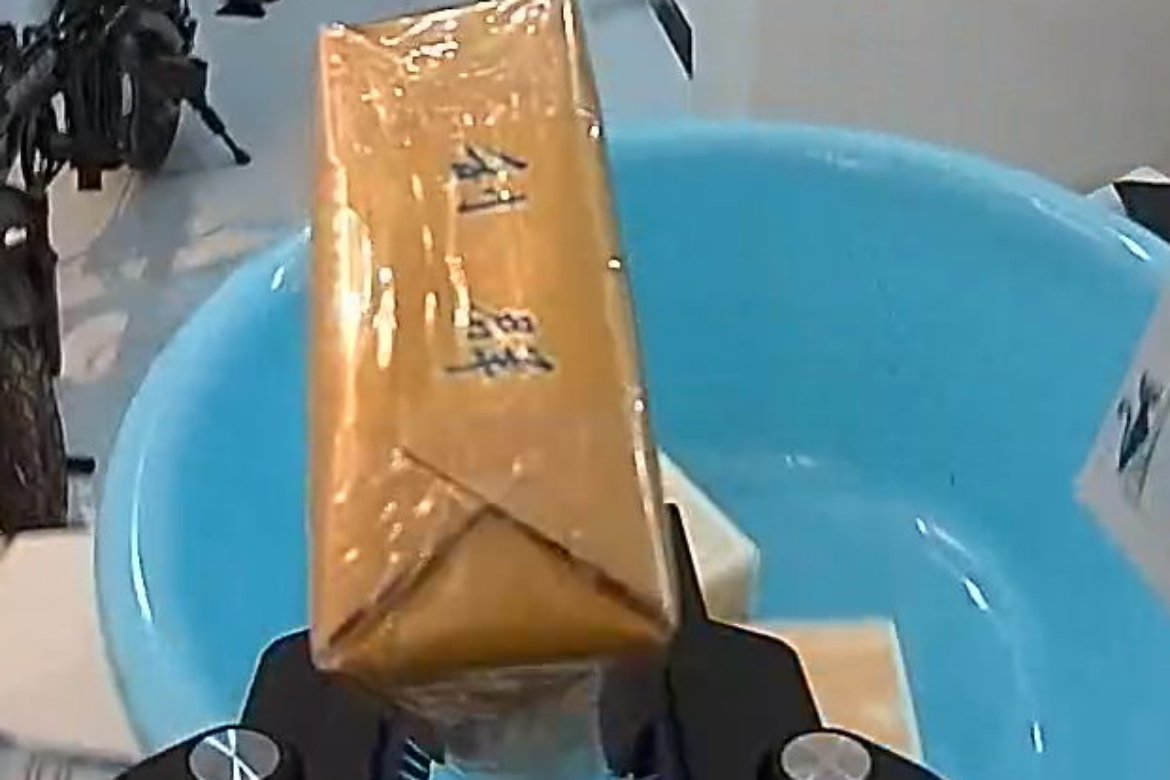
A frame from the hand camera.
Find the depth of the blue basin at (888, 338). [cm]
About 37 cm.
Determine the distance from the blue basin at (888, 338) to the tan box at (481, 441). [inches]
About 13 in.
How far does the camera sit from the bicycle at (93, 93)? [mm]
About 1594 mm.
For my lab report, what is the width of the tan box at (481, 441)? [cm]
About 2 cm.
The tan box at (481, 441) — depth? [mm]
About 68 mm.
